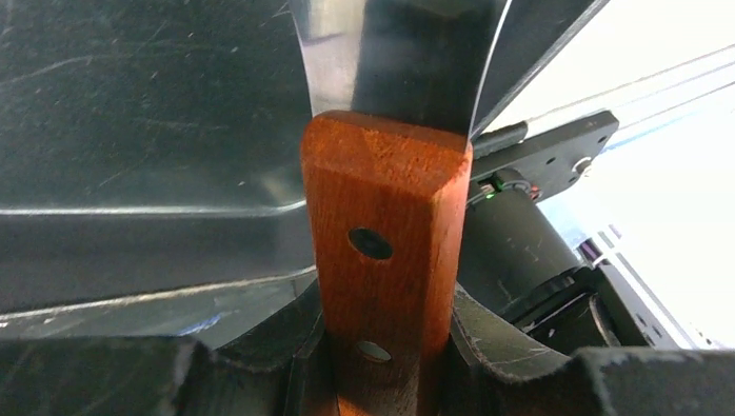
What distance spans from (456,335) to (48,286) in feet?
0.36

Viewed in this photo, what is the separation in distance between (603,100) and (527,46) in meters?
0.14

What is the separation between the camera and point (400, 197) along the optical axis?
0.07 metres

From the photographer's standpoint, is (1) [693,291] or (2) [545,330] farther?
(1) [693,291]

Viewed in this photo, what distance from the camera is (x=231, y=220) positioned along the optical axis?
0.17 meters

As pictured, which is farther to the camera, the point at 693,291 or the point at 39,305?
the point at 693,291

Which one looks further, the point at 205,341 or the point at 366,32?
the point at 205,341

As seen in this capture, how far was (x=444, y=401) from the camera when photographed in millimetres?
105

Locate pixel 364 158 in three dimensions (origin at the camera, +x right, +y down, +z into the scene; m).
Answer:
(0.000, -0.007, 0.067)

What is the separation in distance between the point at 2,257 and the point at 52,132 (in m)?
0.04

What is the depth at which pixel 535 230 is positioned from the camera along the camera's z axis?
0.21m

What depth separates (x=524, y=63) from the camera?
0.14m

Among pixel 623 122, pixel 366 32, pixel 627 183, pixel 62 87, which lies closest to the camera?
pixel 366 32

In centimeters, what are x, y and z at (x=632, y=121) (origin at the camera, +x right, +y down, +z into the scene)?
(17.5, -5.7, 28.9)

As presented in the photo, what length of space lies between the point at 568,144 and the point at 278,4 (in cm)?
19.7

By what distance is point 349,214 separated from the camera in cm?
7.1

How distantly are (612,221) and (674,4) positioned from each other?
0.37m

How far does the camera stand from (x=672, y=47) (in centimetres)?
23.1

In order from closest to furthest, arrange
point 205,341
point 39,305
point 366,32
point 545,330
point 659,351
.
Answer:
point 659,351 → point 366,32 → point 39,305 → point 545,330 → point 205,341

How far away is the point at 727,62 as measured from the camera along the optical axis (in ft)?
0.93

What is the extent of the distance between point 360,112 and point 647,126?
12.16 inches

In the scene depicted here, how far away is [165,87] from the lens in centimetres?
11.5

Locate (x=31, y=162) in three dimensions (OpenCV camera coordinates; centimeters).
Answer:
(-8.2, -1.1, 11.6)
